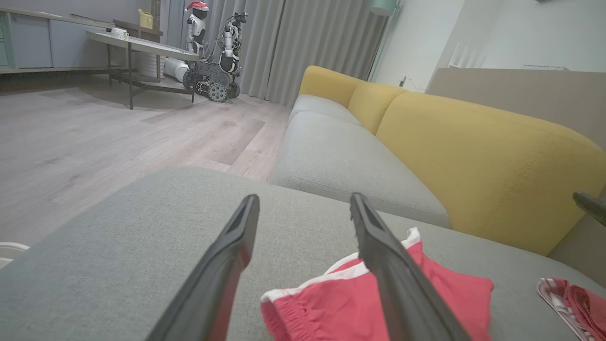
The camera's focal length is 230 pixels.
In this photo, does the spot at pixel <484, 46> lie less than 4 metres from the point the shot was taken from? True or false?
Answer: True
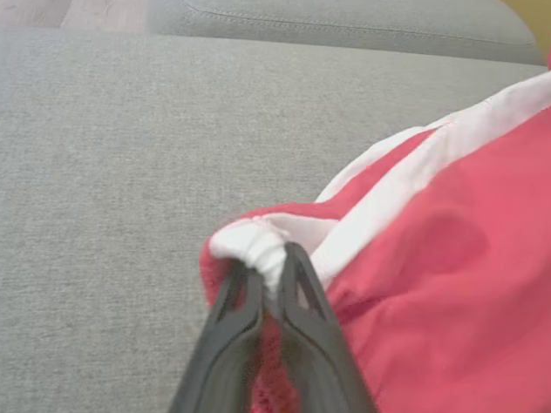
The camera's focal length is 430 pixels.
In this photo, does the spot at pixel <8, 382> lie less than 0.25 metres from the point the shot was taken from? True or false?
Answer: True
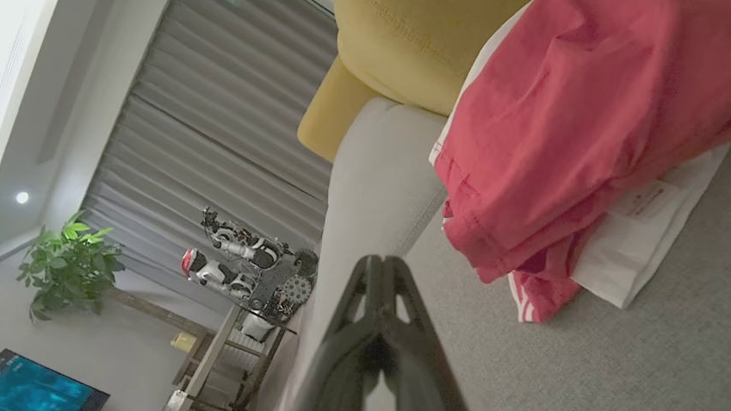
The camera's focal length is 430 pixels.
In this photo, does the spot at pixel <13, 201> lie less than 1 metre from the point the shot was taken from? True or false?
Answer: False
